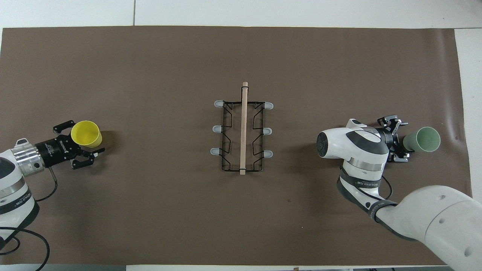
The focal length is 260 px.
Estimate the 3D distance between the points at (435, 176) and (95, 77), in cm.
118.1
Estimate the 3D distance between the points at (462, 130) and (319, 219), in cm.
56.0
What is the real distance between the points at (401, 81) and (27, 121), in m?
1.27
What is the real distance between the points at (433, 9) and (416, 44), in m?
0.16
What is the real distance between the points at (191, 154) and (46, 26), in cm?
69.5
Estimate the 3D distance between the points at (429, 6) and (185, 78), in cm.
90.1
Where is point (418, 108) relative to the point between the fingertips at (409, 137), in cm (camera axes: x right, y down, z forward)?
5.7, -9.9, 4.0
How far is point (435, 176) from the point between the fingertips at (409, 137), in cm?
15.8
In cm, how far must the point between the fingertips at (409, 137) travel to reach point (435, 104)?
16.6
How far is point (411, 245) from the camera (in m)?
0.81
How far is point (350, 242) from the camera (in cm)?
81.6
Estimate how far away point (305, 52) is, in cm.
88.9
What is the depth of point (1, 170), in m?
0.59
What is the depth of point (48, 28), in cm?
91.1
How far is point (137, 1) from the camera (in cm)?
91.5
